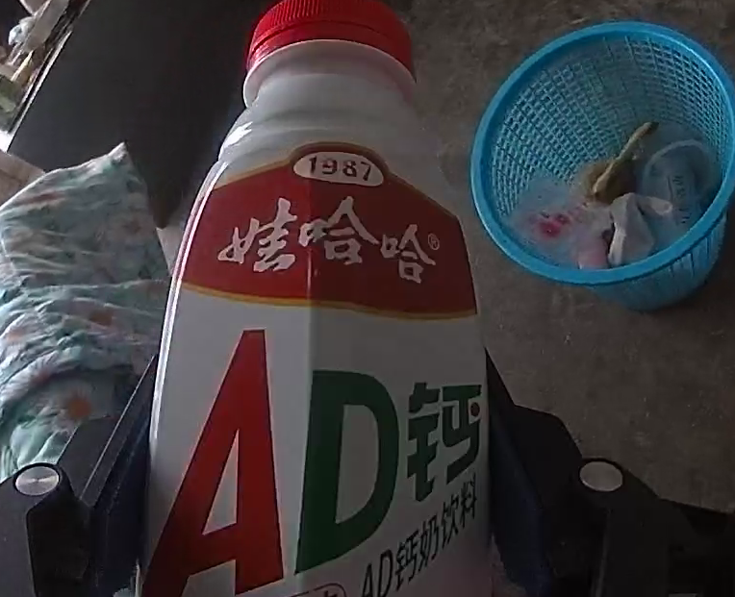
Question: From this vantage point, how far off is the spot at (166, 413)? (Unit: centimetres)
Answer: 9cm.

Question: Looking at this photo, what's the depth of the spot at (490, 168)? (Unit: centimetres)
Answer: 54cm.

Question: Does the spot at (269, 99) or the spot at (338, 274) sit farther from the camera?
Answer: The spot at (269, 99).

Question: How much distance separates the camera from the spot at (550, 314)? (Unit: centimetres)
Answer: 68cm.

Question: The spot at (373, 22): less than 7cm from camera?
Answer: No.

